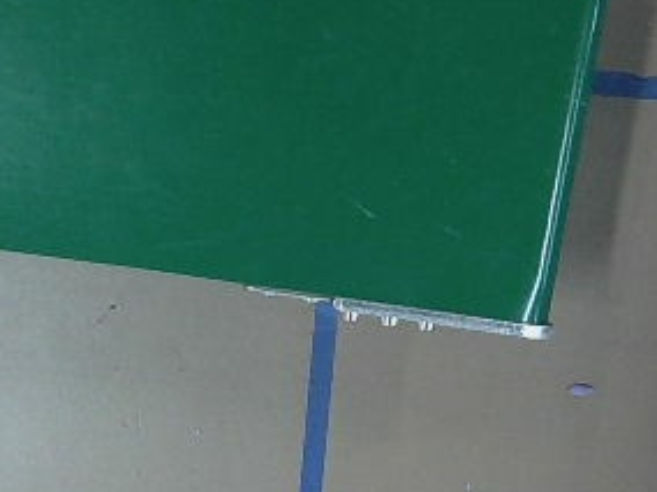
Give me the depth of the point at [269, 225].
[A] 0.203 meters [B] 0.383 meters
[B]
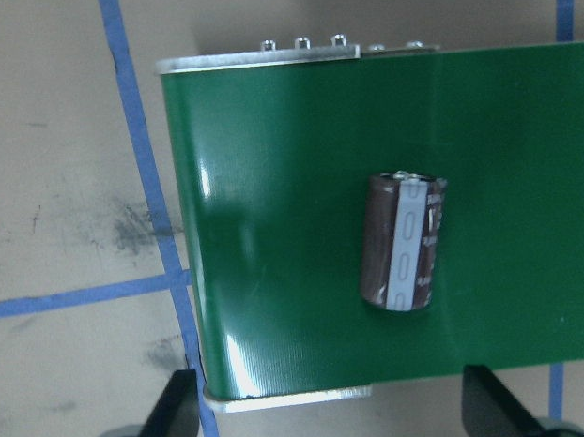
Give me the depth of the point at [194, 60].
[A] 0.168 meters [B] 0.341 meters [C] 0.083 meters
[A]
